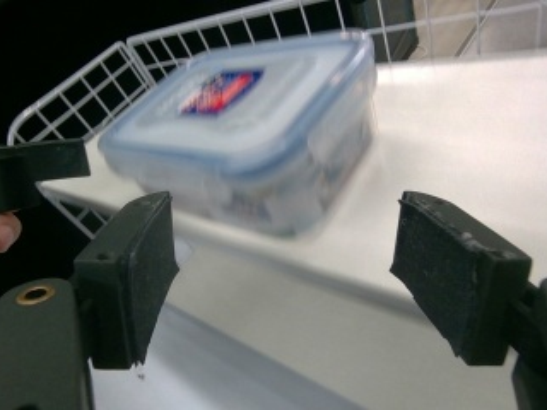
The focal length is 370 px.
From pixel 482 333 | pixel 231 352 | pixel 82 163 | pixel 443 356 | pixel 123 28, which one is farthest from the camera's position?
pixel 123 28

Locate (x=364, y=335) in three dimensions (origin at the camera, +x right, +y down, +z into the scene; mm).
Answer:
(76, 109, 311)

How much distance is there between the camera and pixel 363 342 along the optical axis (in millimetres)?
308

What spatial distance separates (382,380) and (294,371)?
73mm

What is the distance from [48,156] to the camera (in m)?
0.215

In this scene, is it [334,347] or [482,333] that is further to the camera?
[334,347]

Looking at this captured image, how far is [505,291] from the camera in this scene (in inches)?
2.78

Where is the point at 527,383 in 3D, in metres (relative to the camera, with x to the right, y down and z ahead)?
(0.045, 0.032, 0.066)

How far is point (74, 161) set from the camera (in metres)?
0.221

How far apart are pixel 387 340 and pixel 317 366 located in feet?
0.201

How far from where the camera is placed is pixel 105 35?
1.111 metres

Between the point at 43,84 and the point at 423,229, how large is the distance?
47.73 inches

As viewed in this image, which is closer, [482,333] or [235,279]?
[482,333]

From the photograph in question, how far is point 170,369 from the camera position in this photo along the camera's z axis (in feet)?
1.241

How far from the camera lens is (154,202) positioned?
0.092 metres

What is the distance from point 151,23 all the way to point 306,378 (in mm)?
1231

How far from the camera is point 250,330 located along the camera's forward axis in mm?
359

